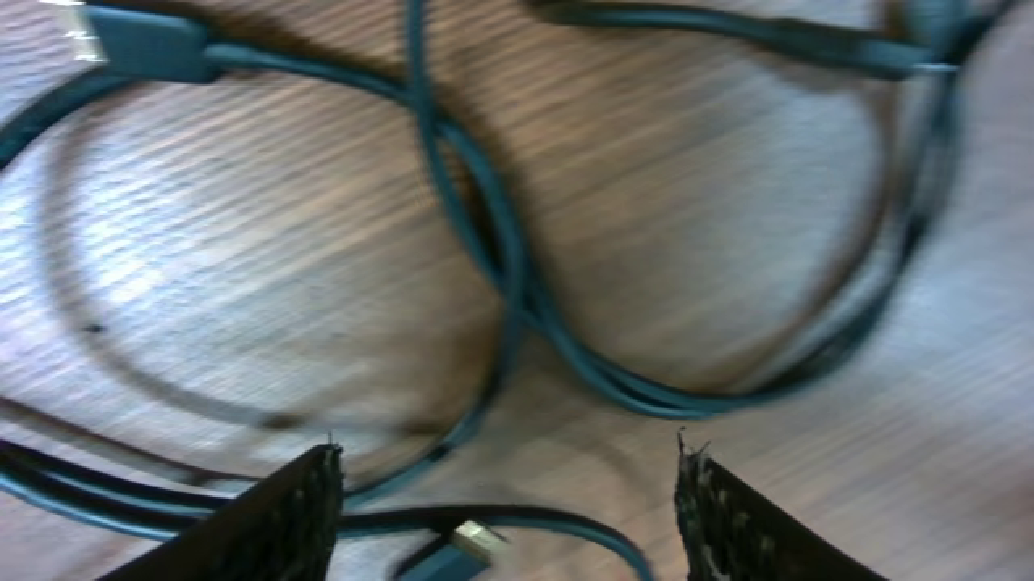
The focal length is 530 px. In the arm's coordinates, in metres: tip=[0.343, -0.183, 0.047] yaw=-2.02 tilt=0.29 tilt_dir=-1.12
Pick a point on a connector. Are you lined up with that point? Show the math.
Connector: at (149, 42)
Spot straight below the gripper: (477, 362)
Gap right in the image ≈ -0.069 m
Gap up in the image ≈ 0.079 m
Image right, in the arm's axes = (cos(yaw), sin(yaw)) = (cos(-2.02), sin(-2.02)) = (-0.434, -0.901)
Image up, in the arm's axes = (-sin(yaw), cos(yaw)) = (0.901, -0.434)
Move = gap right × image right + gap up × image up = -0.069 × (-0.434, -0.901) + 0.079 × (0.901, -0.434) = (0.101, 0.028) m
Goal = tip + move = (0.343, -0.183) + (0.101, 0.028) = (0.444, -0.155) m
Distance to move = √(0.101² + 0.028²) = 0.105 m
Lined up (within 0.02 m)? 0.105 ≥ 0.02, so no
